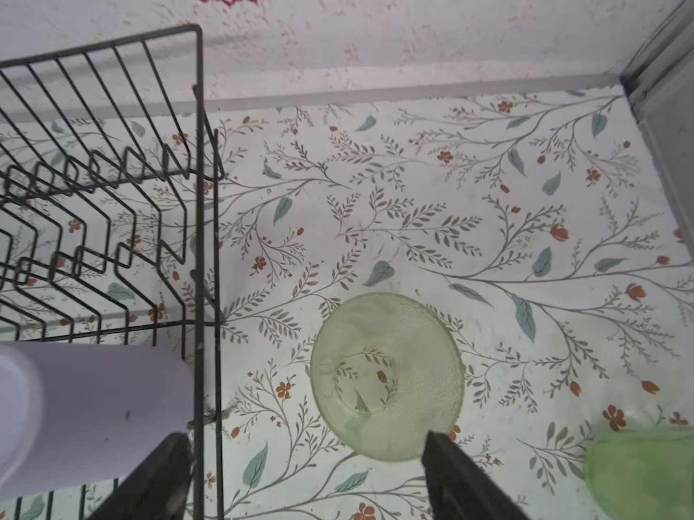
With a horizontal ruler's zero at the left edge of the photo, which has the larger reading, the pale green tumbler near (679, 489) or the frosted tumbler near (388, 379)? -> The pale green tumbler.
Moving the pale green tumbler near (679, 489) away from the photo's centre by pushing: which side is the pusher on, right or left? -> Left.
In the camera image, the frosted tumbler near (388, 379) is absent from which side of the lilac tumbler near (32, 417): right or left? -> Left.
